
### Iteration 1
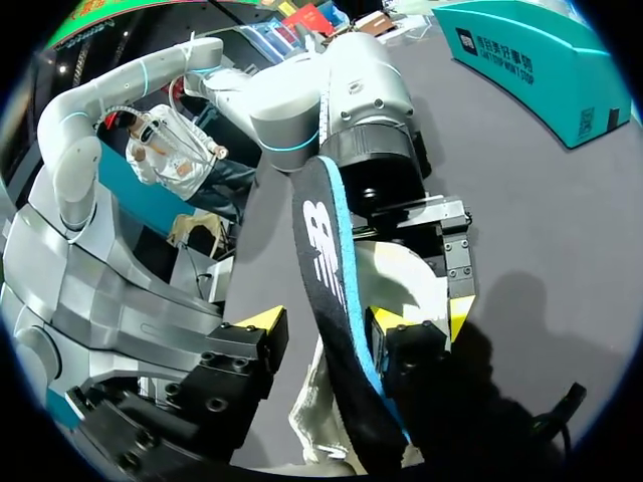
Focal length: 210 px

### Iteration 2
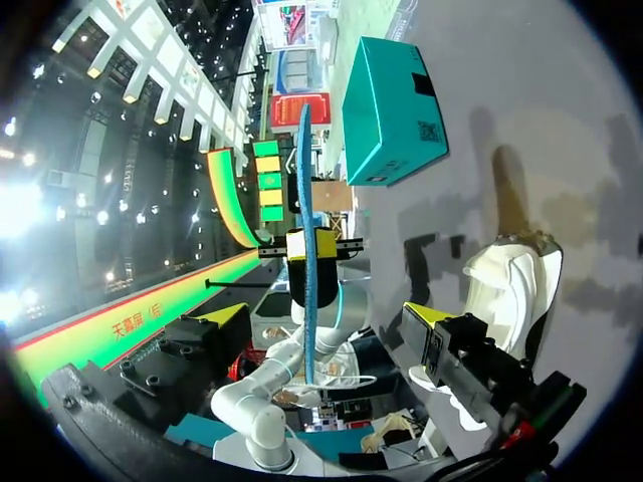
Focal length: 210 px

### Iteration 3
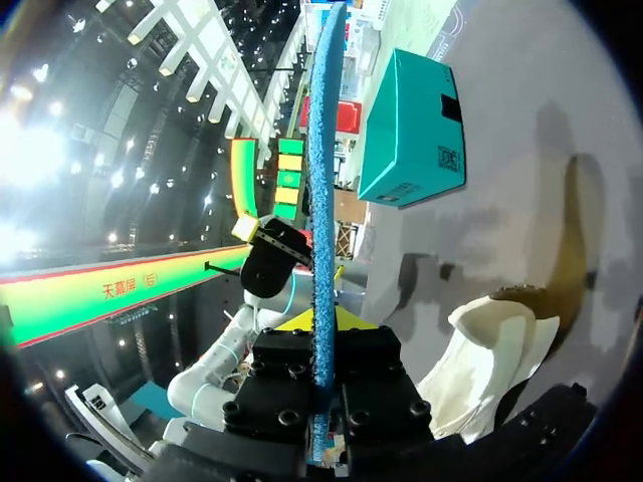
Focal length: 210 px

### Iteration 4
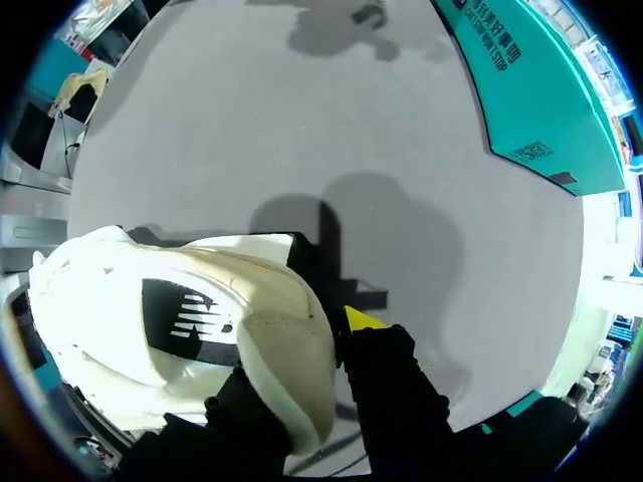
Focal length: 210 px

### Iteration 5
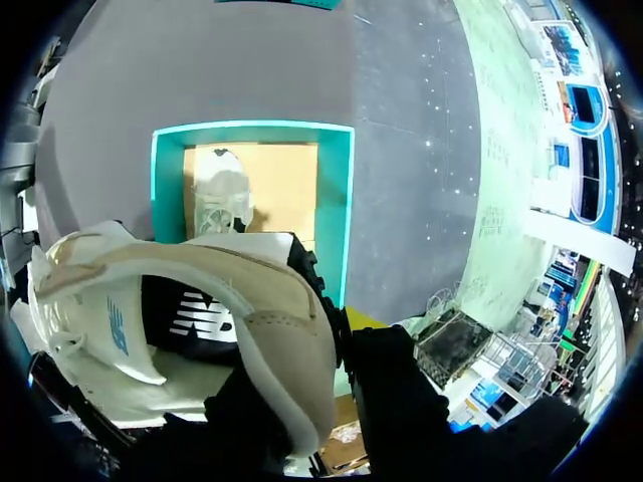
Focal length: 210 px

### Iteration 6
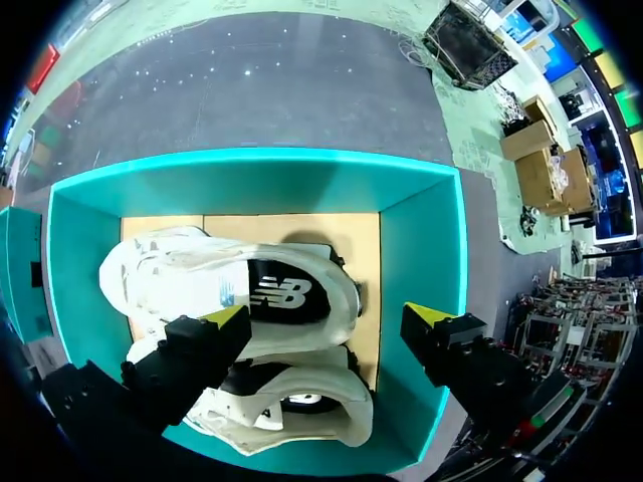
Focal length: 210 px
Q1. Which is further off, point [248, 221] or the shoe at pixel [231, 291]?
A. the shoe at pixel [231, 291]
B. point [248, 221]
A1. B.

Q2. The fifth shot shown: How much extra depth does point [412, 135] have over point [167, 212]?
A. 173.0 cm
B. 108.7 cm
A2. B.

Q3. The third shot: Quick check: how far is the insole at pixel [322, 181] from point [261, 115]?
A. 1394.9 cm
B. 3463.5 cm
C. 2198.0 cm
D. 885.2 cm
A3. D.

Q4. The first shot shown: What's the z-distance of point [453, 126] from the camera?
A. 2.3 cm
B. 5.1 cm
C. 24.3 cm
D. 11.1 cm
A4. C.

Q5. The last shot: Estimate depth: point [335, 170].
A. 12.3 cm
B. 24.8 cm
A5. A.

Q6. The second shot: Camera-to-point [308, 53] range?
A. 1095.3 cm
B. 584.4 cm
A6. B.

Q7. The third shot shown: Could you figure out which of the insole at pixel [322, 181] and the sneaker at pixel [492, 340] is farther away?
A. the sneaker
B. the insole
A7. A.

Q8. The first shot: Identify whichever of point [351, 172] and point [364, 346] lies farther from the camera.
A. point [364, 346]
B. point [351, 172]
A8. B.

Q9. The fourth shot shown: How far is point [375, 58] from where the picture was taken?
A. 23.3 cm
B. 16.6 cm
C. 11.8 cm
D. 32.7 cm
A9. B.

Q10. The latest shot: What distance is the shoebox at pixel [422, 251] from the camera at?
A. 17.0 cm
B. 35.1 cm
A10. A.

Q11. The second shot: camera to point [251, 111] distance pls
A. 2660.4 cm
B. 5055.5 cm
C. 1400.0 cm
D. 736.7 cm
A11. D.

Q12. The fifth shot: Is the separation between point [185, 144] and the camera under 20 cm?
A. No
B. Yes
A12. A.

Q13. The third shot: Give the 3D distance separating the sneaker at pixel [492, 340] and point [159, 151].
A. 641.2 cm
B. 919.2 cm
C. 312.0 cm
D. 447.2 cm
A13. A.

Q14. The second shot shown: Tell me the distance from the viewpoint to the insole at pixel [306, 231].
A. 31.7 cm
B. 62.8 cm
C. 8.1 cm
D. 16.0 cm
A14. D.

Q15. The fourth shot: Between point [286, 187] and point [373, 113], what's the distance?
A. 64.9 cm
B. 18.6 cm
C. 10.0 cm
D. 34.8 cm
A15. C.

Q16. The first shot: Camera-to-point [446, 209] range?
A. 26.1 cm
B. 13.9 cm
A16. B.

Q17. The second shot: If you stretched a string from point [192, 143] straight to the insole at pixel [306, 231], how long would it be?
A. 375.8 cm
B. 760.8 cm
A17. B.

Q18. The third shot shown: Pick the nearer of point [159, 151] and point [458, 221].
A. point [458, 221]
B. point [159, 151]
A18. A.

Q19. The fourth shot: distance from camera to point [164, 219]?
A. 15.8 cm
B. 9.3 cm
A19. A.

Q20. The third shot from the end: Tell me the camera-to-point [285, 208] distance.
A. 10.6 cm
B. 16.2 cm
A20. B.

